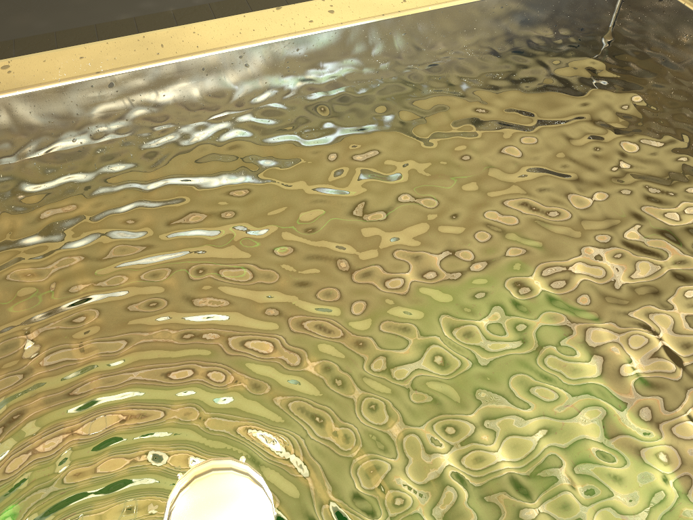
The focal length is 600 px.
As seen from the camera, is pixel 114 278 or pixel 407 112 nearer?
pixel 114 278

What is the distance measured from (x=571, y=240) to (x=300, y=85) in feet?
1.64

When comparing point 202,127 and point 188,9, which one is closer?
point 202,127

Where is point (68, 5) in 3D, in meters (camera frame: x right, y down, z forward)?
(-1.17, -1.04, 2.54)

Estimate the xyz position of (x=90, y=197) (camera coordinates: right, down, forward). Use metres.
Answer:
(-0.37, -0.08, 0.86)

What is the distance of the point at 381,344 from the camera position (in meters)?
0.70

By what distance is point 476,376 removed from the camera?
2.21 ft

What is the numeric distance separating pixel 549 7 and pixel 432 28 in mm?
232

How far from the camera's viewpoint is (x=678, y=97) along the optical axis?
101 cm

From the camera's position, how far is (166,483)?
0.60 meters

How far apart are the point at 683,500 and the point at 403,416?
0.93ft

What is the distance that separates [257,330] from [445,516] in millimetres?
289

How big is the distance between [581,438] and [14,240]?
29.6 inches

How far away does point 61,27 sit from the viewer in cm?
242

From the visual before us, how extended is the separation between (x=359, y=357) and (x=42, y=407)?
13.8 inches

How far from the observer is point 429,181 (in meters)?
0.88

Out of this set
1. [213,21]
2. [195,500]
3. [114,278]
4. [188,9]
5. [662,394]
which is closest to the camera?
[195,500]

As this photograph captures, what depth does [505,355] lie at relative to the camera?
0.69 metres

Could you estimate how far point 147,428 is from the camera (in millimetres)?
641

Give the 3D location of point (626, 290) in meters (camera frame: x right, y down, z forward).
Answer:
(0.35, 0.05, 0.75)

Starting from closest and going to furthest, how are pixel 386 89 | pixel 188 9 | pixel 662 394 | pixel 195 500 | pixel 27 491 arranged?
1. pixel 195 500
2. pixel 27 491
3. pixel 662 394
4. pixel 386 89
5. pixel 188 9

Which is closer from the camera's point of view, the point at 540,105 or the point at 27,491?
the point at 27,491

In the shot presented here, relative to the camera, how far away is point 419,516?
1.88 ft
